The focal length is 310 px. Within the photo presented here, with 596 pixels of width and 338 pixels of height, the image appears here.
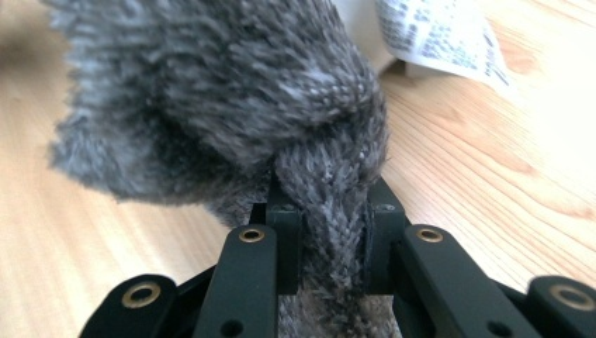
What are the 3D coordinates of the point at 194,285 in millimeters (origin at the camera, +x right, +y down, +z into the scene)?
(-22, 25, 65)

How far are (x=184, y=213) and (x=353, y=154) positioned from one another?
5.45 inches

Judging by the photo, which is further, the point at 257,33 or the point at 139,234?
the point at 139,234

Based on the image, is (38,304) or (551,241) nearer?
(551,241)

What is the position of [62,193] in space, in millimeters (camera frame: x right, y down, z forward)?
(-156, 17, 201)

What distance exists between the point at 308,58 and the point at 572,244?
0.560 ft

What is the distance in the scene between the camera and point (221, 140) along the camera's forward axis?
0.078 m

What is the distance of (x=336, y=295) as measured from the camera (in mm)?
82

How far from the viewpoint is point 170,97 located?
71 mm

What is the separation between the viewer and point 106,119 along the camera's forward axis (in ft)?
0.228

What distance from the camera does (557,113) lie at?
7.09 inches

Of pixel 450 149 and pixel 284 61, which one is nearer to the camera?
pixel 284 61

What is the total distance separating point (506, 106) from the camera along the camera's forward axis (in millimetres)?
186

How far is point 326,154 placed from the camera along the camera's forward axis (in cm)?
7.9

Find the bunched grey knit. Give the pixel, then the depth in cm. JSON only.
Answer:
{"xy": [225, 90], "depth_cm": 7.1}

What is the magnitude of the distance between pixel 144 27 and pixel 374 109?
0.055 m

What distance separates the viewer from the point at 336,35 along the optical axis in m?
0.071

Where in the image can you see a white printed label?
[440, 35]

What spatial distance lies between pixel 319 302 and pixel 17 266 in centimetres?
20.6
